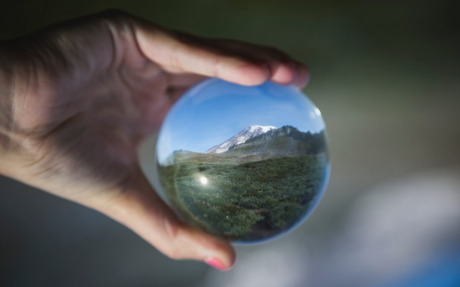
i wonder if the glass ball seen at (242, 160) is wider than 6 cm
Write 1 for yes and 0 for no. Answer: 1
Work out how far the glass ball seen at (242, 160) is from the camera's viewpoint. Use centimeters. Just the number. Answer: 24.4
